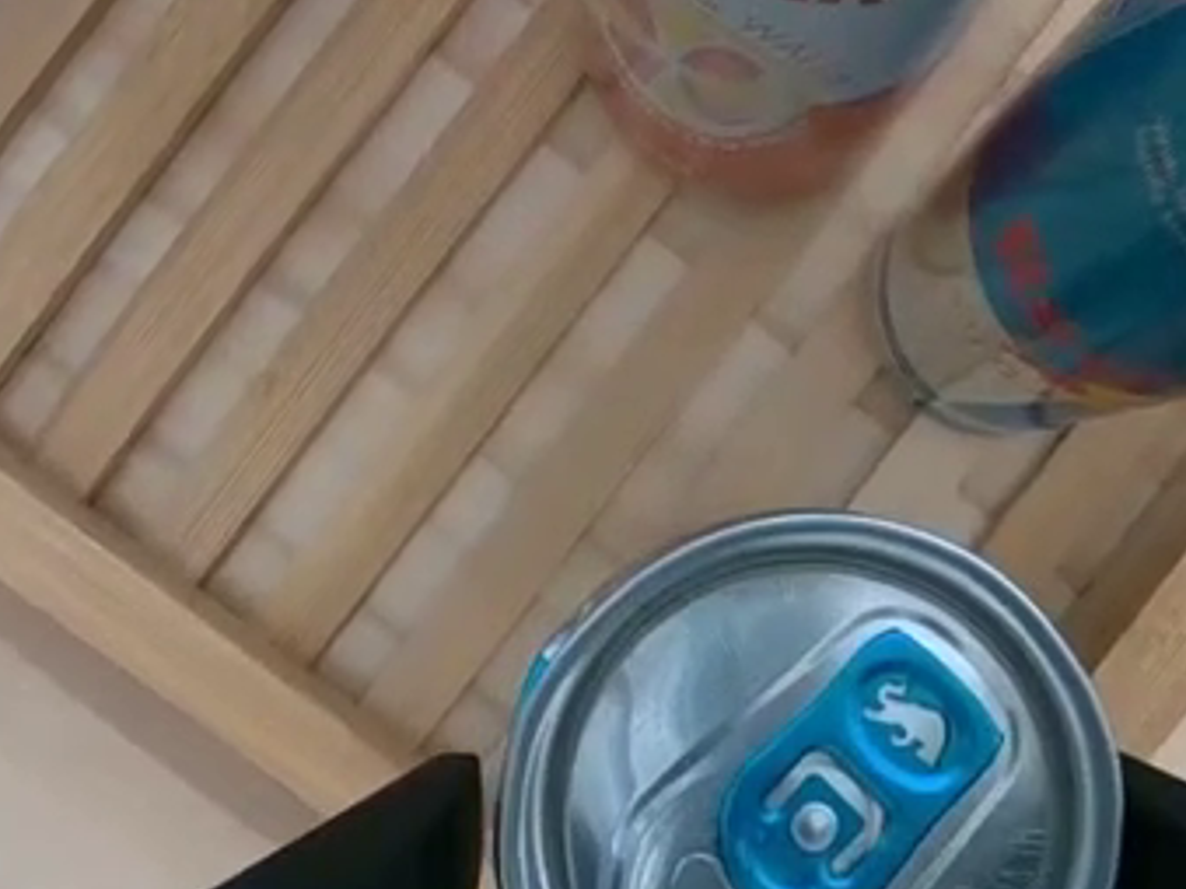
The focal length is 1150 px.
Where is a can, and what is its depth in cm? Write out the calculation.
Pixel: (809, 817)
Opposite edges: (498, 824), (1117, 824)
Apparent span = 1117 - 498 = 619 px
Actual span: about 5.1 cm
Distance from the camera = focal length * actual span / apparent span = 1150 * 5.1 / 619 = 9.5 cm
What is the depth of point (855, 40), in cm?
14.8
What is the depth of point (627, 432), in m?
0.227
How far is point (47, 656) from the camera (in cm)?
22.5
